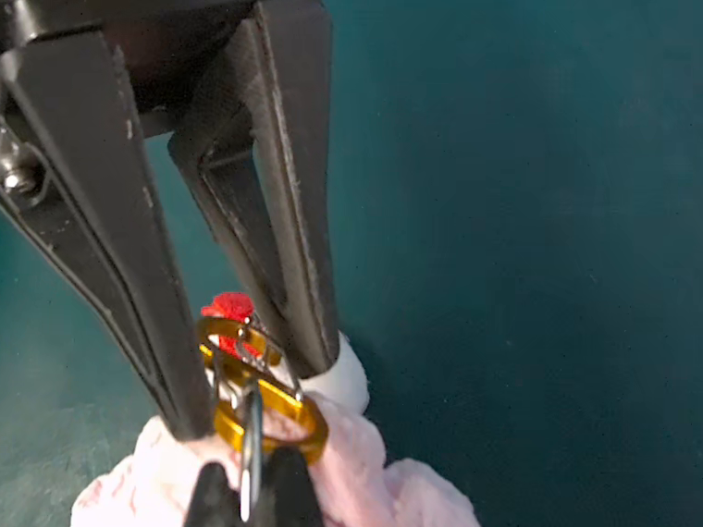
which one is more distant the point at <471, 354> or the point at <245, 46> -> the point at <471, 354>
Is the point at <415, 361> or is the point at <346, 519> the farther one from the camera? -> the point at <415, 361>
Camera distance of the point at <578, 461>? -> 28.9 centimeters
